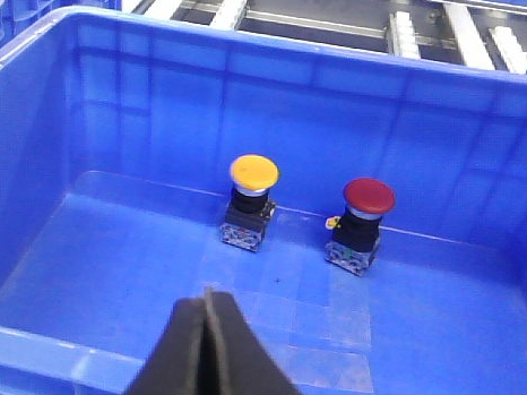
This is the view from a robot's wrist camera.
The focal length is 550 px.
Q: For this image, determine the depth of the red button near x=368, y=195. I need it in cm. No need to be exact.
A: 41 cm
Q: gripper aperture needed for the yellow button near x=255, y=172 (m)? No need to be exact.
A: 0.04 m
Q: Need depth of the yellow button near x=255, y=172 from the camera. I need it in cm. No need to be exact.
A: 42 cm
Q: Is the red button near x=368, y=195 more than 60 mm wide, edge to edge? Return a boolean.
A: false
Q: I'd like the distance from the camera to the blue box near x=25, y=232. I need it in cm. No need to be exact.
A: 43 cm
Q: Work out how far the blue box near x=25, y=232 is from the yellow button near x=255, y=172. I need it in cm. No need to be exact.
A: 18 cm
